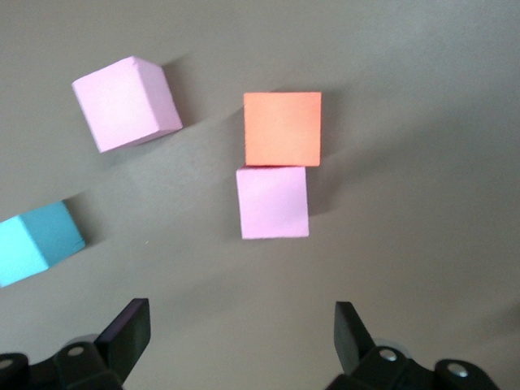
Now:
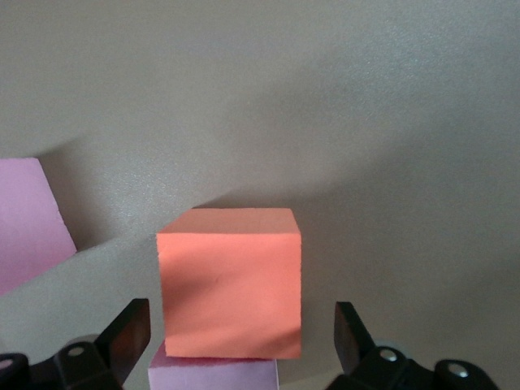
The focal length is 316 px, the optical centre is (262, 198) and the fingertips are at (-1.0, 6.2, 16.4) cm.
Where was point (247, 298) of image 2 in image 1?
[290, 130]
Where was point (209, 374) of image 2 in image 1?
[269, 174]
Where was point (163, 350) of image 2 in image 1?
[244, 162]
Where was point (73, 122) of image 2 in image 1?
[185, 42]
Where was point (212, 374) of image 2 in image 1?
[272, 175]
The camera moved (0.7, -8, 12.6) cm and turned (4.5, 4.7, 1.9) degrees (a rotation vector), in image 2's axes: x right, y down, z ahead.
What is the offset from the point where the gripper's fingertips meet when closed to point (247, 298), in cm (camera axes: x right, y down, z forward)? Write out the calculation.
In image 1: (290, 130)
Lens distortion: small
Without the rotation = (290, 130) rotated by (-4.5, -4.7, -1.9) degrees = (262, 155)
Shift in y = 155 − 298 = -143 px
Pixels from centre = 155 − 198 = -43 px
Depth = (focal length × move down − pixels from centre × move ahead) ÷ shift = (316 × (-8) − (-43) × 12.6) ÷ (-143) = (-2528 − (-541.8)) ÷ (-143) = -1986.2 ÷ (-143) = 13.9 cm
Right of the camera = (x − centre x) × depth ÷ focal length = (247 − 262) × 13.9 ÷ 316 = -0.7 cm
Down from the camera = (y − centre y) × depth ÷ focal length = (298 − 198) × 13.9 ÷ 316 = 4.4 cm
Offset = (right, down, depth) − fingertips = (-0.7, 4.4, 13.9) − (-1.0, 6.2, 16.4) = (0.3, -1.8, -2.5) cm
Between the fingers? no
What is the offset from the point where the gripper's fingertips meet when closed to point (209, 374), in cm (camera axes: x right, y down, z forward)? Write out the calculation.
In image 1: (269, 174)
Lens distortion: small
Without the rotation = (269, 174) rotated by (-4.5, -4.7, -1.9) degrees = (243, 199)
Shift in y = 199 − 374 = -175 px
Pixels from centre = 199 − 198 = 1 px
Depth = (focal length × move down − pixels from centre × move ahead) ÷ shift = (316 × (-8) − 1 × 12.6) ÷ (-175) = (-2528 − 12.6) ÷ (-175) = -2540.6 ÷ (-175) = 14.5 cm
Right of the camera = (x − centre x) × depth ÷ focal length = (209 − 262) × 14.5 ÷ 316 = -2.4 cm
Down from the camera = (y − centre y) × depth ÷ focal length = (374 − 198) × 14.5 ÷ 316 = 8.1 cm
Offset = (right, down, depth) − fingertips = (-2.4, 8.1, 14.5) − (-1.0, 6.2, 16.4) = (-1.4, 1.9, -1.9) cm
Between the fingers? maybe
